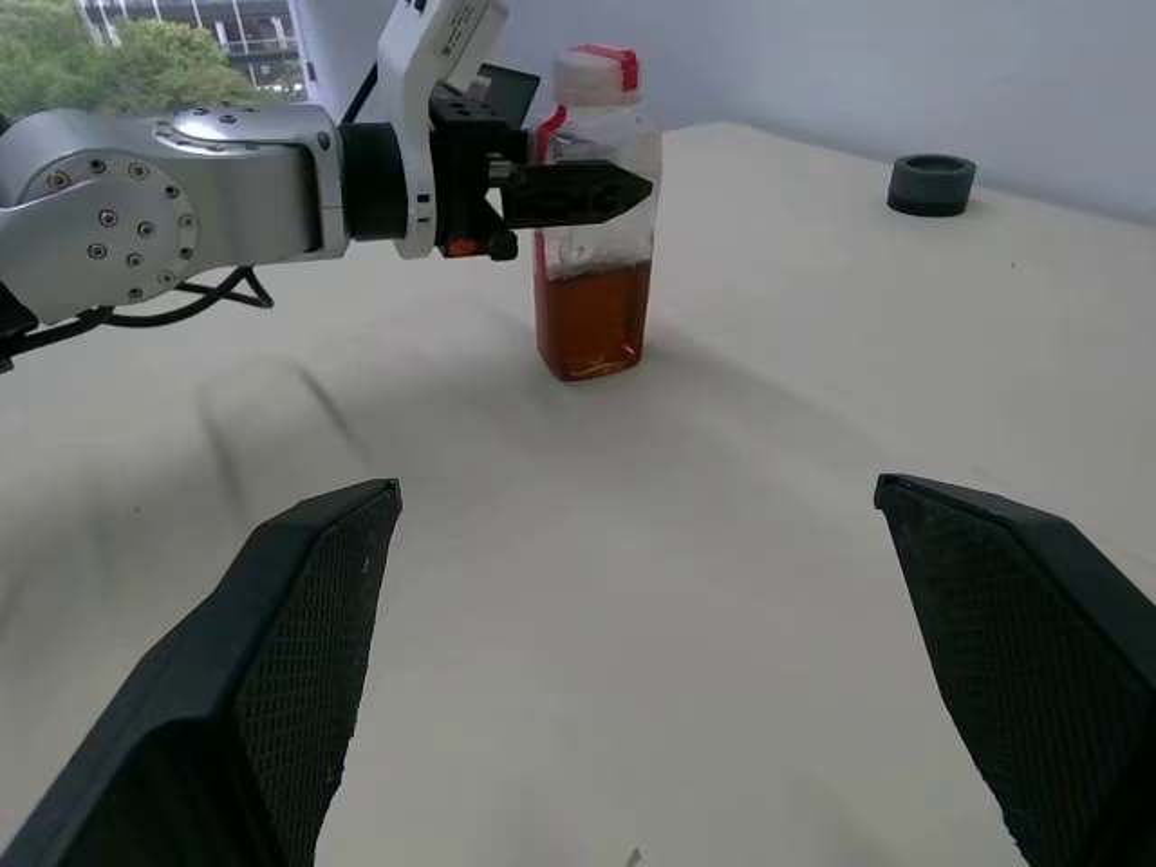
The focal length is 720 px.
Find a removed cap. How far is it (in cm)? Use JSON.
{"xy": [929, 181], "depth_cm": 58.7}
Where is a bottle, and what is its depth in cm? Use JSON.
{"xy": [591, 270], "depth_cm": 36.2}
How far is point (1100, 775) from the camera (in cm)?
6.1
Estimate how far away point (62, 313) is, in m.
0.261
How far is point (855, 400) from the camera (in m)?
0.366
